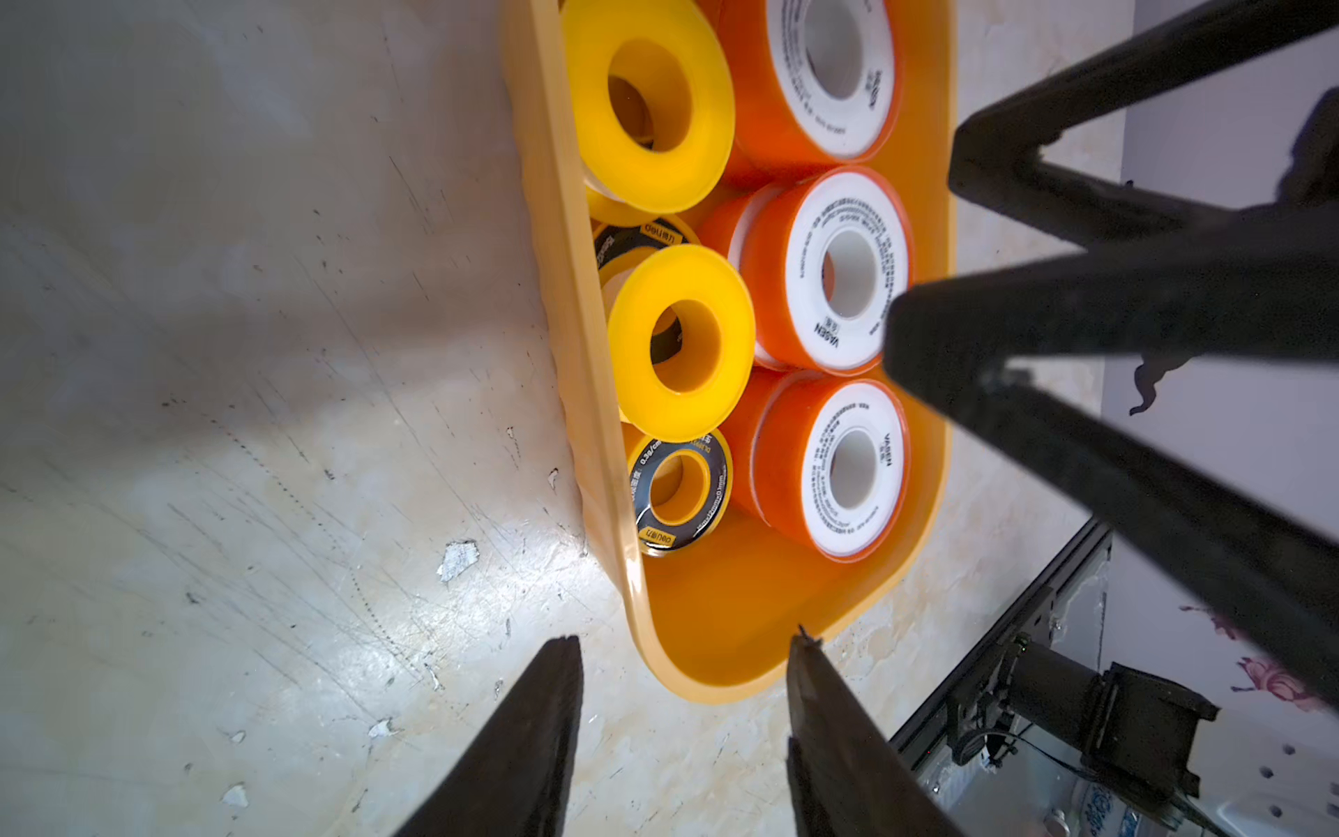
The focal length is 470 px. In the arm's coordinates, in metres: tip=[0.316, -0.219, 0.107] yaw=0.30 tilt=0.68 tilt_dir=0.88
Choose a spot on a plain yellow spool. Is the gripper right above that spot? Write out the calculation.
Plain yellow spool: pixel (676, 396)
Going straight down, the gripper lands at: (533, 524)
Gap right in the picture ≈ 0.030 m
Gap up in the picture ≈ 0.046 m
Picture right, in the arm's axes = (cos(yaw), sin(yaw)) = (cos(0.30), sin(0.30)) = (0.955, 0.296)
Picture up, in the arm's axes = (-sin(yaw), cos(yaw)) = (-0.296, 0.955)
Move = gap right · picture right + gap up · picture up = 0.030 · (0.955, 0.296) + 0.046 · (-0.296, 0.955) = (0.015, 0.053) m
Goal = tip + move = (0.316, -0.219) + (0.015, 0.053) = (0.331, -0.166) m
Length of the move = √(0.015² + 0.053²) = 0.055 m
Lined up (within 0.02 m)? 0.055 ≥ 0.02, so no
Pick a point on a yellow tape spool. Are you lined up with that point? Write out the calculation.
Yellow tape spool: pixel (653, 44)
Going straight down, the gripper lands at: (533, 524)
Gap right in the picture ≈ 0.023 m
Gap up in the picture ≈ 0.137 m
Picture right, in the arm's axes = (cos(yaw), sin(yaw)) = (cos(0.30), sin(0.30)) = (0.955, 0.296)
Picture up, in the arm's axes = (-sin(yaw), cos(yaw)) = (-0.296, 0.955)
Move = gap right · picture right + gap up · picture up = 0.023 · (0.955, 0.296) + 0.137 · (-0.296, 0.955) = (-0.019, 0.138) m
Goal = tip + move = (0.316, -0.219) + (-0.019, 0.138) = (0.297, -0.081) m
Length of the move = √((-0.019)² + 0.138²) = 0.139 m
Lined up (within 0.02 m)? 0.139 ≥ 0.02, so no
